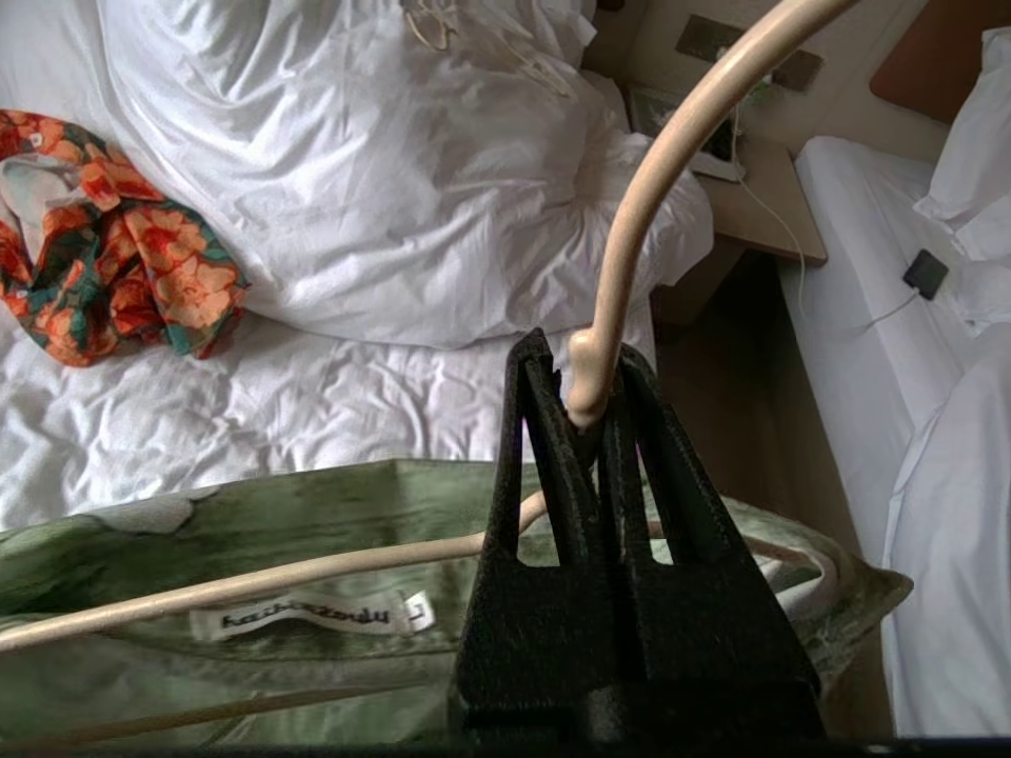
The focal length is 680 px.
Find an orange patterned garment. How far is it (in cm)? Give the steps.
Pixel: (107, 266)
Edge pixels: (21, 322), (141, 176)
Size in pixels = sqrt((141 - 21)**2 + (322 - 176)**2) = 189 px
True size ~ 23.1 cm
Depth = focal length * true size / size in pixels = 680 * 23.1 / 189 = 83.1 cm
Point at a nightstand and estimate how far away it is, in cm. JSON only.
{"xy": [749, 230], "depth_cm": 152.9}
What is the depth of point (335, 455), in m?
0.836
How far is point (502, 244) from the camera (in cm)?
91.5
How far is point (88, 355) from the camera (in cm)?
80.7
